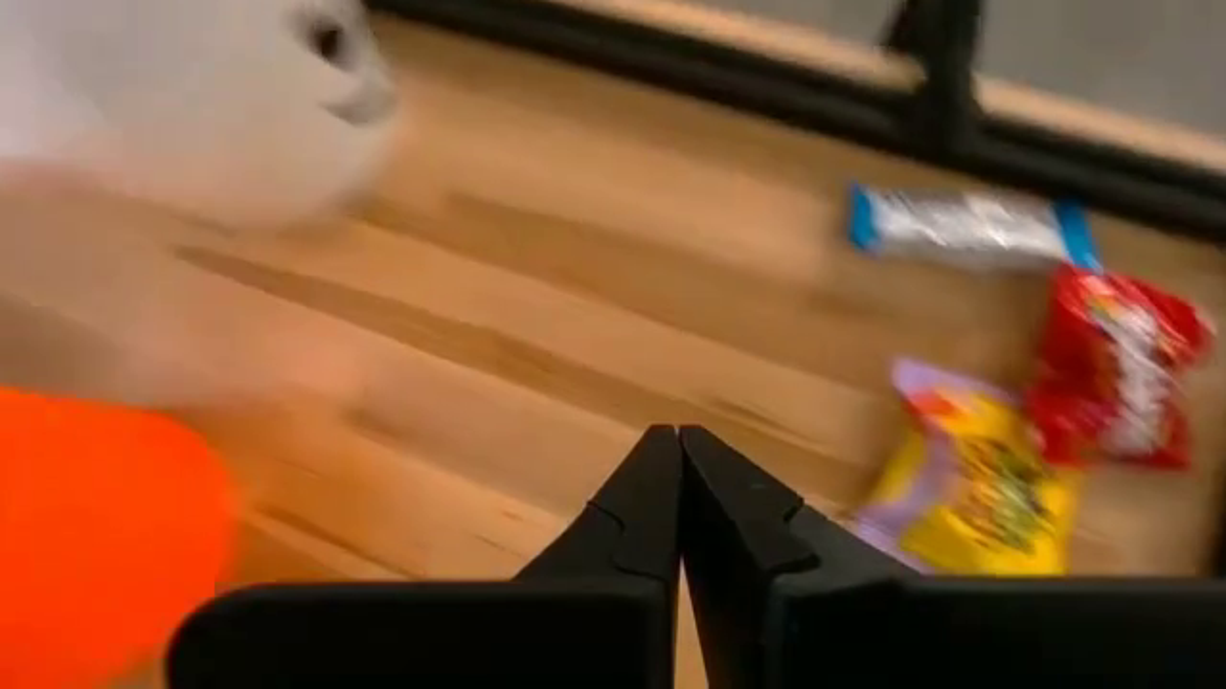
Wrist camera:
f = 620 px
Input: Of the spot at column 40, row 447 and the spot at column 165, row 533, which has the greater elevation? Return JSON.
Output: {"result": "spot at column 40, row 447"}
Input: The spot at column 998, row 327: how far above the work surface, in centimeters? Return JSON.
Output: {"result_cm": 0}
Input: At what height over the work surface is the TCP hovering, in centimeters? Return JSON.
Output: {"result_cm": 14}
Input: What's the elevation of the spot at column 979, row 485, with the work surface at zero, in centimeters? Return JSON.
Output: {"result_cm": 2}
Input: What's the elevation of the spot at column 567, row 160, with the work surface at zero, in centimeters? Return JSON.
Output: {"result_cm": 0}
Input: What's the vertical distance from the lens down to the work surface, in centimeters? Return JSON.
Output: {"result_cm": 25}
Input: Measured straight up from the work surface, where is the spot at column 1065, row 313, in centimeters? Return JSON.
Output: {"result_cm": 2}
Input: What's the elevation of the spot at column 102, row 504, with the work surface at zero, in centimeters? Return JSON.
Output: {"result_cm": 5}
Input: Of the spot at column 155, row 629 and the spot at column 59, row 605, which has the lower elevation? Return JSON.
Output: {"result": "spot at column 155, row 629"}
